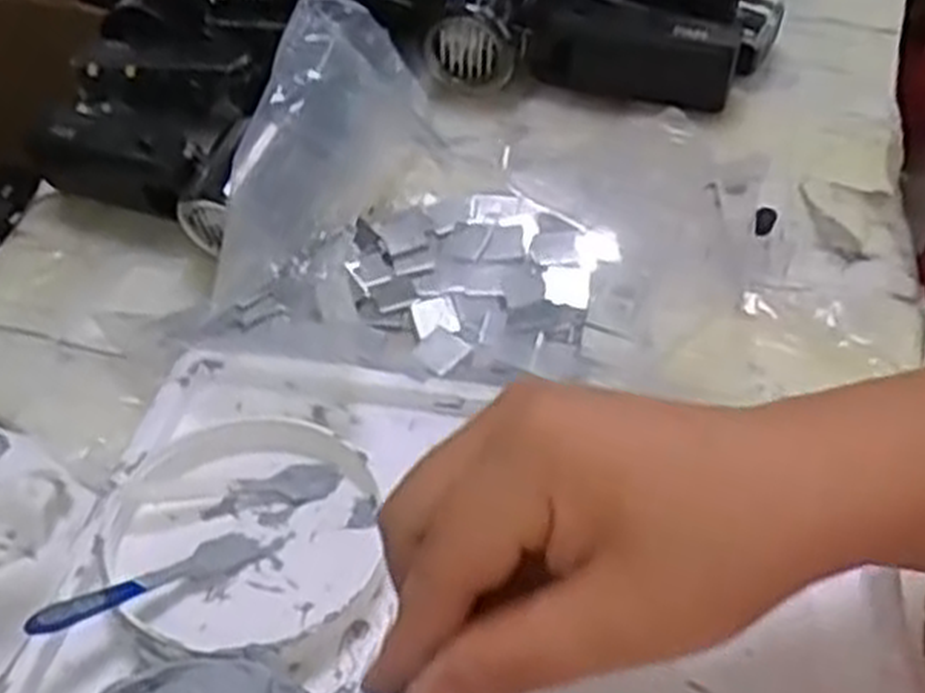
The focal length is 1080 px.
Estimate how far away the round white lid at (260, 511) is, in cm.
38.7
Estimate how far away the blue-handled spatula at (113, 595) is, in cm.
36.4
